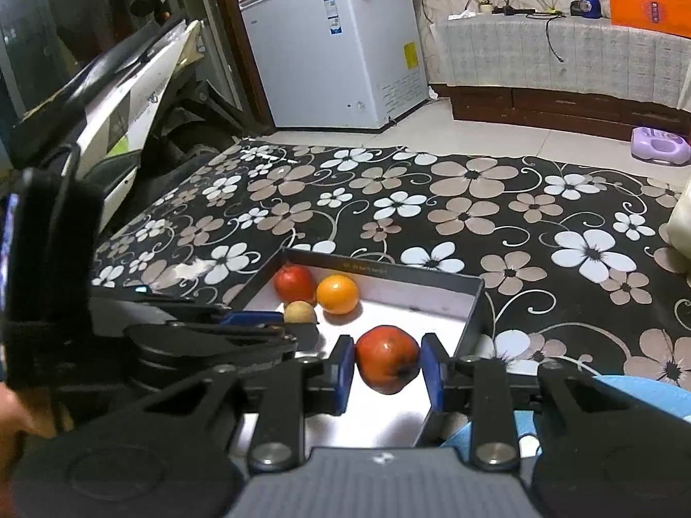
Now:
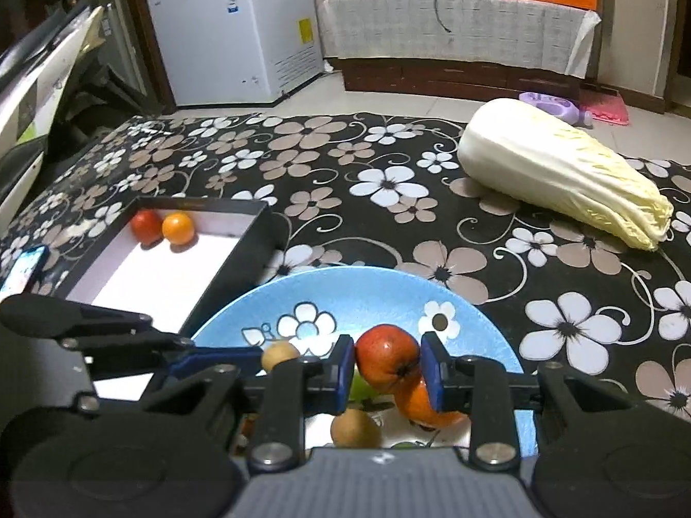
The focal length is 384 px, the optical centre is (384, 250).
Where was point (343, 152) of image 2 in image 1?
[526, 206]
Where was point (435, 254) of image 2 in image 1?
[661, 345]
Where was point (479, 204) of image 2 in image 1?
[687, 282]
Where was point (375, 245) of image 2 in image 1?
[599, 334]
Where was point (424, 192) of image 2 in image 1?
[631, 266]
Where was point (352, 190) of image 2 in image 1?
[554, 258]
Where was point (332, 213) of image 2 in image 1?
[540, 288]
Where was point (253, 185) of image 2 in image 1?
[426, 241]
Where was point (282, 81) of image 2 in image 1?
[388, 107]
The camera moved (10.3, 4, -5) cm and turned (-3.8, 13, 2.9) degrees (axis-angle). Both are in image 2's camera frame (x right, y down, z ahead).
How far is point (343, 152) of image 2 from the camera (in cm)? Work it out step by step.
Same point in image 1: (526, 206)
Lens distortion: too large to triangulate
Estimated depth ≈ 43.6 cm
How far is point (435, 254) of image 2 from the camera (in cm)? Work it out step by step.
Same point in image 1: (661, 345)
Lens distortion: too large to triangulate
Estimated depth ≈ 30.0 cm
